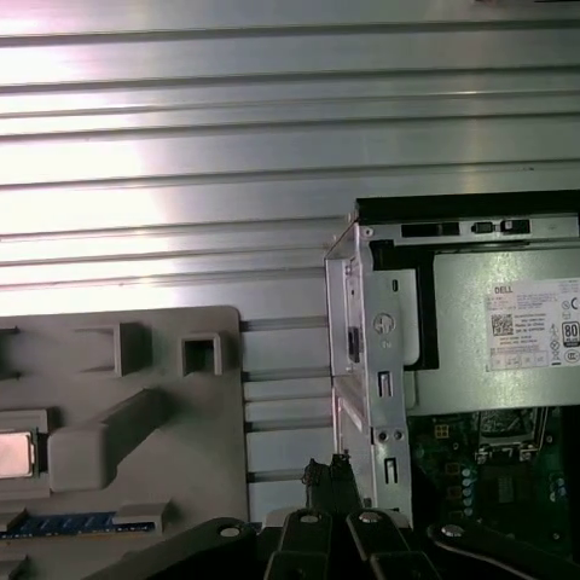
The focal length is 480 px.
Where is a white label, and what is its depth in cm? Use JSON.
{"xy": [576, 320], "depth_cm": 23.0}
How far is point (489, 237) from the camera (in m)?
0.220
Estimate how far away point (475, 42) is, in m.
0.397
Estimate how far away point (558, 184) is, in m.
0.396
